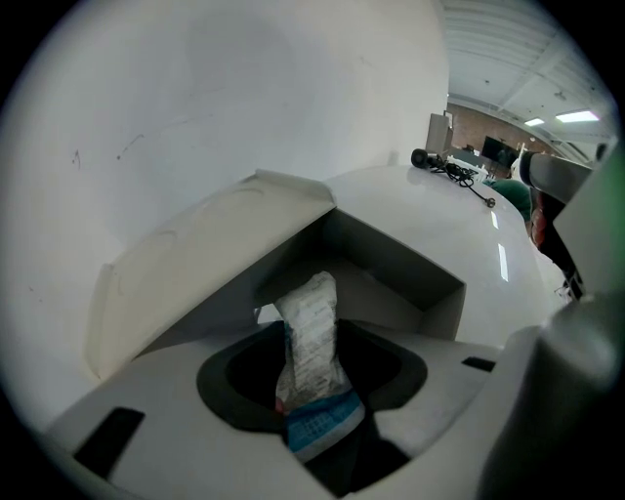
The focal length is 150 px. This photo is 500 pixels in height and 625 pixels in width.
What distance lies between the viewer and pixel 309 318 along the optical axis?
9.6cm

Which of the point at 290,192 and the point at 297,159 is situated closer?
the point at 290,192

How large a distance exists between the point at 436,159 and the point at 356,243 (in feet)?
1.900

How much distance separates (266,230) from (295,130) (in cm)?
24.4

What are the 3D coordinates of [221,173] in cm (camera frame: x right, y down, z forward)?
(-14.1, -11.9, 19.2)

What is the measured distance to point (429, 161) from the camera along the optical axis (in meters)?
0.397

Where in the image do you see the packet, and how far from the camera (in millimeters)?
(312, 298), 103 millimeters

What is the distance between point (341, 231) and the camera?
5.61 inches

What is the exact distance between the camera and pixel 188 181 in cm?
16.4

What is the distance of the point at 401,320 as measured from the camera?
11.8 centimetres

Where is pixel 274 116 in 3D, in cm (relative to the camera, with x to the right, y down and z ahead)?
(-6.3, -22.4, 19.3)

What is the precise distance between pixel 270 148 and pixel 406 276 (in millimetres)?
276

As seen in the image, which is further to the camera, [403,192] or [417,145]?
[417,145]

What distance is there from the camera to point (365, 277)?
0.495 ft

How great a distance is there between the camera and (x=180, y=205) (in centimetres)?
17.1

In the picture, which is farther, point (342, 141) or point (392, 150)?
point (392, 150)

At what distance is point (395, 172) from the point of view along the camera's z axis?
41.0 cm

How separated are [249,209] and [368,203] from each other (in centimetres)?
21.4
